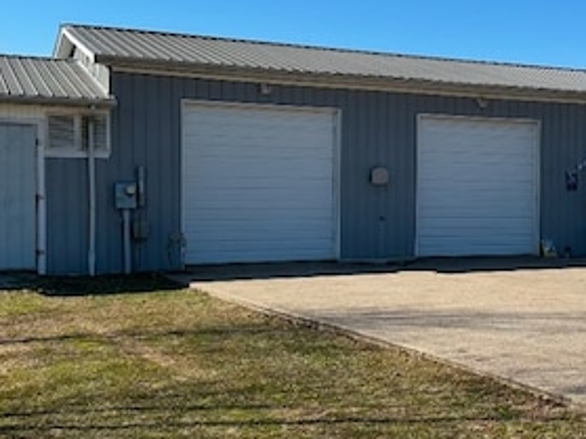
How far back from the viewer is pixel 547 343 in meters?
7.20

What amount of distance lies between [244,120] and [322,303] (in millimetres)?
5408

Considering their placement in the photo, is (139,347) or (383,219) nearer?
(139,347)

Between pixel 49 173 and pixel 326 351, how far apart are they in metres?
7.30

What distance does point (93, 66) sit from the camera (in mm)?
14591

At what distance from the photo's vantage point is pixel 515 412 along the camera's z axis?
5.00 m

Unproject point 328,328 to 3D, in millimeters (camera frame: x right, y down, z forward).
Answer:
(307, 926, 8221)

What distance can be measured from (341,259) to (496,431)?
10696 millimetres

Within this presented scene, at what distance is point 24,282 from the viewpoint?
12.3 metres

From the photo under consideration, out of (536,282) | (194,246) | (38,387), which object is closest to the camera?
(38,387)

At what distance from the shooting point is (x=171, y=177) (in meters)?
14.2

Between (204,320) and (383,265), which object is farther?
(383,265)

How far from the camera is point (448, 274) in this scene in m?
13.4

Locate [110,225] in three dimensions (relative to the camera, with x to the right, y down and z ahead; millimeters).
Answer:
(-2463, 91, 13767)

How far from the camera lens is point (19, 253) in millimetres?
13230

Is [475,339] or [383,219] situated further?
[383,219]

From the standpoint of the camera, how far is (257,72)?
47.4ft

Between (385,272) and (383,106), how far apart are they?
3138 millimetres

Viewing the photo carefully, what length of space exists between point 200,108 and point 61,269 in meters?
3.06

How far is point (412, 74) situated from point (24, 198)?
22.1ft

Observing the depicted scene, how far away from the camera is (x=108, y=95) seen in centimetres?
1363

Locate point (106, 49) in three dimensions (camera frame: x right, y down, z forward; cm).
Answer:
(-258, -238, 1414)

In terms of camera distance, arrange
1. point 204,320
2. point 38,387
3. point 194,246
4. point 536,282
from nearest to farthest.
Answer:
point 38,387 < point 204,320 < point 536,282 < point 194,246
